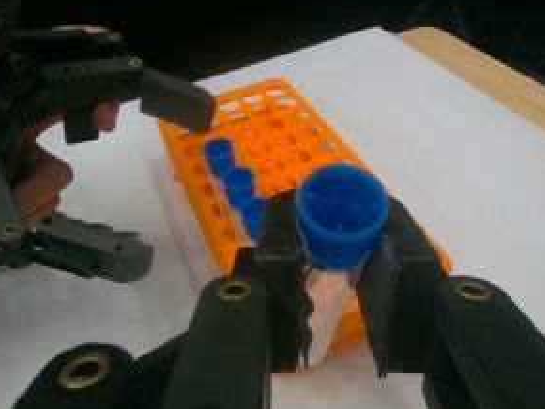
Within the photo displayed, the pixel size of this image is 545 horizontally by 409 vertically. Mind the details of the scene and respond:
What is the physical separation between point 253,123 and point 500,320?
11.94 inches

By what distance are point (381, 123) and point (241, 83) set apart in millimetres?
167

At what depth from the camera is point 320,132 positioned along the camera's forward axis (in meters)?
0.332

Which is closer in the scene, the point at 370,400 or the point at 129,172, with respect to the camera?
the point at 370,400

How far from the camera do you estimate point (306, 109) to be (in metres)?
0.353

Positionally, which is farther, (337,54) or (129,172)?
(337,54)

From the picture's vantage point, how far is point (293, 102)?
402mm

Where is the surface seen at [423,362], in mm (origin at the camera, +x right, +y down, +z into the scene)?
(28, 30, 77)

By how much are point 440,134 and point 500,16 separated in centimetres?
121.7

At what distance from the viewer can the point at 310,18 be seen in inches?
48.94

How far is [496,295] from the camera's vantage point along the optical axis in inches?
2.61

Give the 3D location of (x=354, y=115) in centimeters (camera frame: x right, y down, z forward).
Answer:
(8.5, -9.2, 42.5)

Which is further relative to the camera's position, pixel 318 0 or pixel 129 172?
pixel 318 0

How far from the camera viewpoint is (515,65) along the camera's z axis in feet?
4.559

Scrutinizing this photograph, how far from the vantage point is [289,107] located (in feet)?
1.224

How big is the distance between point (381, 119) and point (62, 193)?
310 mm

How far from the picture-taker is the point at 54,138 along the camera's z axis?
431 millimetres
